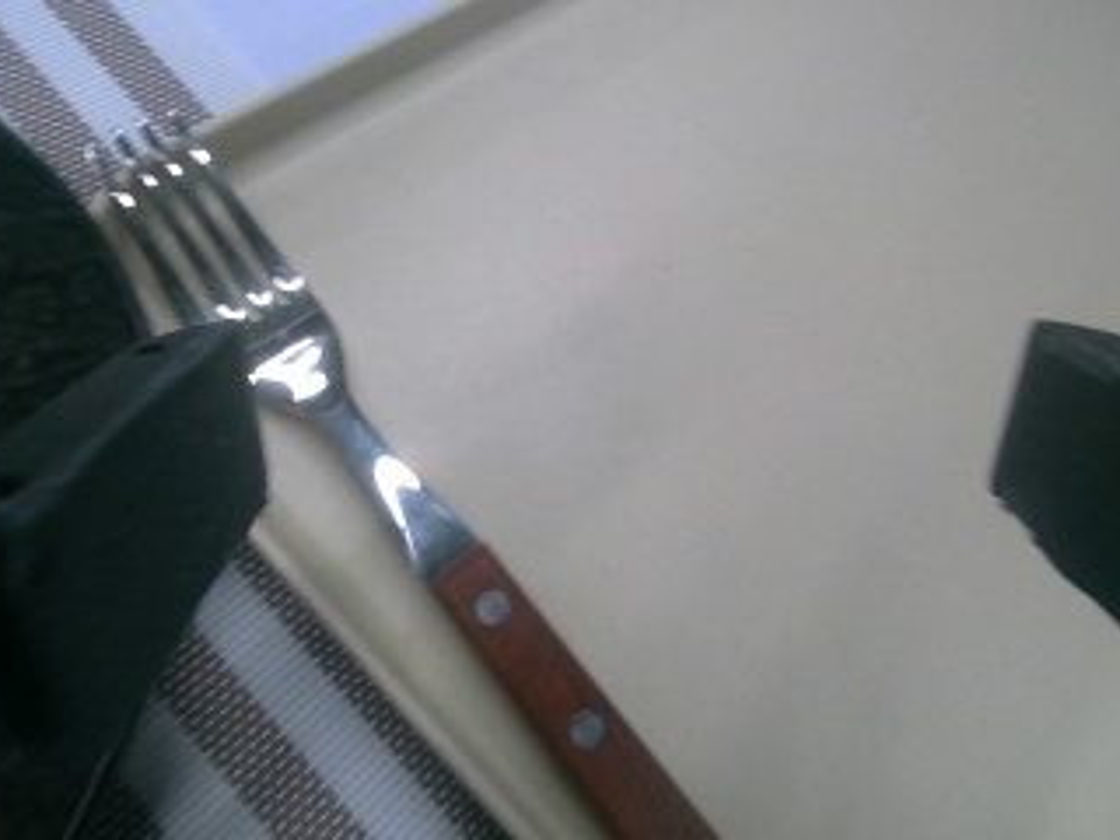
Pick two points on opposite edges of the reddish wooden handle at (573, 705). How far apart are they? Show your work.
Actual size ≈ 1.3 cm
Edges: (540, 732), (598, 687)
Size in the image = √((598 − 540)² + (732 − 687)²) = 73 px
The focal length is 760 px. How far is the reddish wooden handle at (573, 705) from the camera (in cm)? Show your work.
Distance from the camera = focal length × actual size ÷ size in the image = 760 × 1.3 ÷ 73 = 13.5 cm
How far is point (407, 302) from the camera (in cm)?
16.4
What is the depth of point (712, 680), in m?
0.15
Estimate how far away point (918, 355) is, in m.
0.19
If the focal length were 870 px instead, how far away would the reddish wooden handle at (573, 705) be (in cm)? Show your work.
Distance from the camera = focal length × actual size ÷ size in the image = 870 × 1.3 ÷ 73 = 15.5 cm
